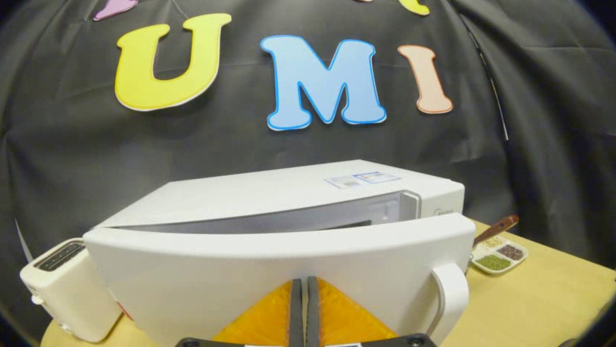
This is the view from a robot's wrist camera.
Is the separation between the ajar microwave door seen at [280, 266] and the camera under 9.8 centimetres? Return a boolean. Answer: false
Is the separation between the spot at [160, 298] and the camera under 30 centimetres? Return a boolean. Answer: true
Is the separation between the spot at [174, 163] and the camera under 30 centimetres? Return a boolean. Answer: false
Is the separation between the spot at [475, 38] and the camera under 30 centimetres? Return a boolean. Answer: false
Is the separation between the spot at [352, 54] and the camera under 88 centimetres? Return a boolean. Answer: true
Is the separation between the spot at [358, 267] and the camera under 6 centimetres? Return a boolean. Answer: false
